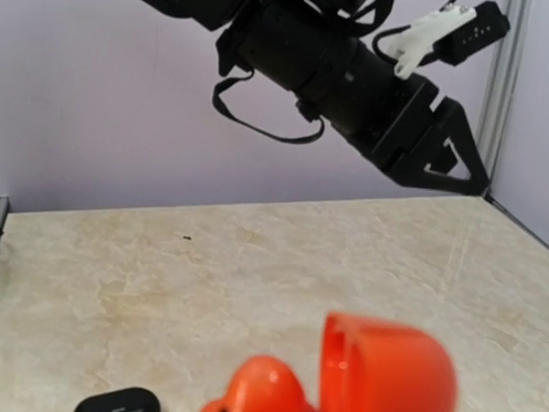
- Depth-wise, how much farther is the spot at (25,101) than the spot at (444,335) in mm? Leave out the unit.
= 143
- In terms of distance to the camera, which is greater: the spot at (453,92) or the spot at (367,156)?
= spot at (453,92)
- Which one is less deep in the scene, the spot at (328,213) or the spot at (253,20)?
= spot at (253,20)
- What distance separates the spot at (387,235) from the camera in mm? Leave out the unit.
= 728
